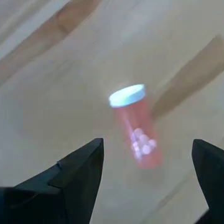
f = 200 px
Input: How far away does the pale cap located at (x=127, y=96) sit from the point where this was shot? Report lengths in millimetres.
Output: ~168 mm
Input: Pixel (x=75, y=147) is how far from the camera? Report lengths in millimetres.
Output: ~168 mm
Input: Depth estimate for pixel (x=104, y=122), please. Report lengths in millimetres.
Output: ~169 mm
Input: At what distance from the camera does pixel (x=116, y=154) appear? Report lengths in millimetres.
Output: ~176 mm
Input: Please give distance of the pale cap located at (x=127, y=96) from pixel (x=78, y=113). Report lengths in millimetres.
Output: ~42 mm
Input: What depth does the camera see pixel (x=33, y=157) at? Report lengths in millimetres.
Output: ~163 mm
